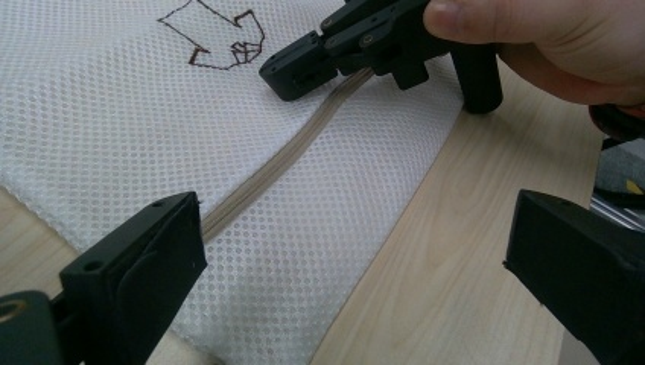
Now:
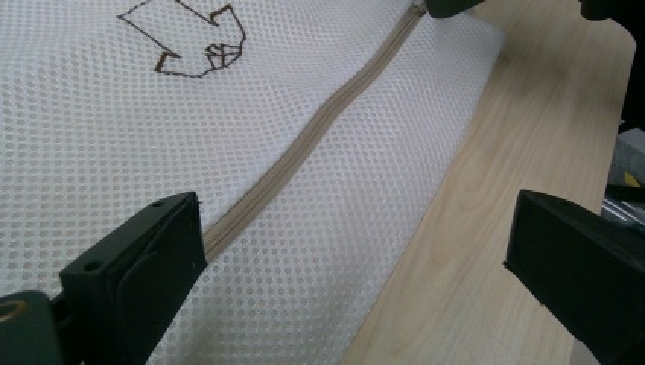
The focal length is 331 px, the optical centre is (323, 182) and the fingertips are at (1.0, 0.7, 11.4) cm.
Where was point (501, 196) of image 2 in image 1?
[492, 202]
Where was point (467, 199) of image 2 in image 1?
[461, 204]
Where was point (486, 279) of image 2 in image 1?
[479, 277]
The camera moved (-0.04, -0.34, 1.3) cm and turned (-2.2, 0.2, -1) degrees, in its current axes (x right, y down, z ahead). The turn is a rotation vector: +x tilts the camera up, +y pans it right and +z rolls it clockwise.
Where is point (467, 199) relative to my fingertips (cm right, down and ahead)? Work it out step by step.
Same point in image 1: (461, 204)
Lens distortion: small
With the camera's turn undone = (461, 204) rotated by (2.2, -0.2, 1) degrees = (459, 194)
Disparity in x = 459 - 467 = -8 px, too small to triangulate
Depth: about 17.9 cm
Right of the camera = (x - centre x) * depth / focal length = (467 - 323) * 17.9 / 331 = 7.8 cm
Down from the camera = (y - centre y) * depth / focal length = (199 - 182) * 17.9 / 331 = 0.9 cm
From the fingertips = (right, down, depth) - fingertips = (7.8, 0.9, 17.9) - (1.0, 0.7, 11.4) = (6.8, 0.2, 6.5) cm
Would the fingertips close on that exact spot? no
